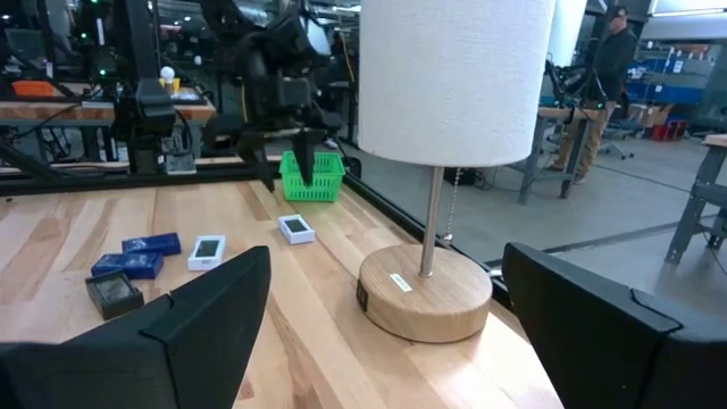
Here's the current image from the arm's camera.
The gripper's remaining advance to be level with the lamp seen at <452, 57> is 18 centimeters.
The lateral and vertical move bringing the gripper in line with the lamp seen at <452, 57> is 5 centimeters right and 6 centimeters up.
Ignoring sideways offset, the blue box seen at <140, 265> is ahead of the fingertips along the tool axis by 26 centimeters.
The side of the gripper that the white plug-in charger block seen at <299, 233> is on is the left.
With respect to the gripper tips, the lateral displacement of the blue box seen at <140, 265> is 25 centimeters left.
The white plug-in charger block seen at <299, 233> lies ahead of the gripper tips, along the gripper axis, by 36 centimeters.
